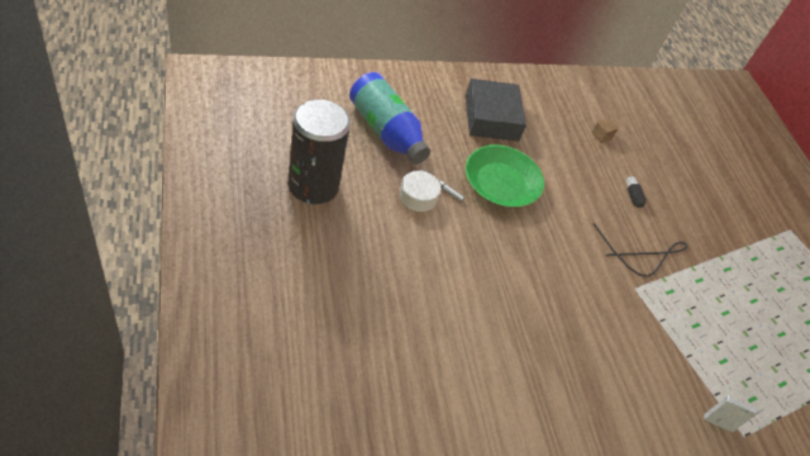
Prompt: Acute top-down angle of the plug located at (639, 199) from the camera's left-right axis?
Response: 84°

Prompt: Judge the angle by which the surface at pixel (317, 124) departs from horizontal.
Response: 0°

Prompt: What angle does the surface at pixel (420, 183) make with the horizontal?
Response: 0°

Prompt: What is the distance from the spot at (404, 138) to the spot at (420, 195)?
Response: 8.5 centimeters

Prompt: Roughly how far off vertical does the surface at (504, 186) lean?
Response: 90°

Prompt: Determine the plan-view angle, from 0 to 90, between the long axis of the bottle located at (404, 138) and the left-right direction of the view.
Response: 57°

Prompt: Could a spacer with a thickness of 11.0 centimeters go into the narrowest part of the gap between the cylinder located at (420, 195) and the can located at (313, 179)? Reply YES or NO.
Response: NO

